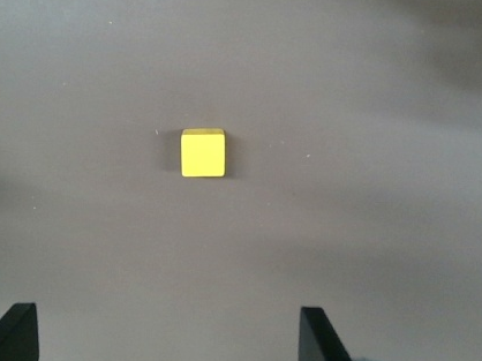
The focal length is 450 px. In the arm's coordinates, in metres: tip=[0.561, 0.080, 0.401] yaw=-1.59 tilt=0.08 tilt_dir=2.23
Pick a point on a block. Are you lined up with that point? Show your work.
Block: pixel (203, 153)
Where the gripper would land: (209, 154)
Offset right in the image ≈ -0.007 m
Offset up in the image ≈ 0.001 m
Image right, in the arm's axes = (cos(yaw), sin(yaw)) = (cos(-1.59), sin(-1.59)) = (-0.019, -1.000)
Image up, in the arm's axes = (-sin(yaw), cos(yaw)) = (1.000, -0.019)
Move = offset right × image right + offset up × image up = -0.007 × (-0.019, -1.000) + 0.001 × (1.000, -0.019) = (0.001, 0.007) m
Goal = tip + move = (0.561, 0.080) + (0.001, 0.007) = (0.562, 0.087) m
Distance to move = √(0.001² + 0.007²) = 0.007 m
Lined up (within 0.02 m)? 0.007 < 0.02, so yes
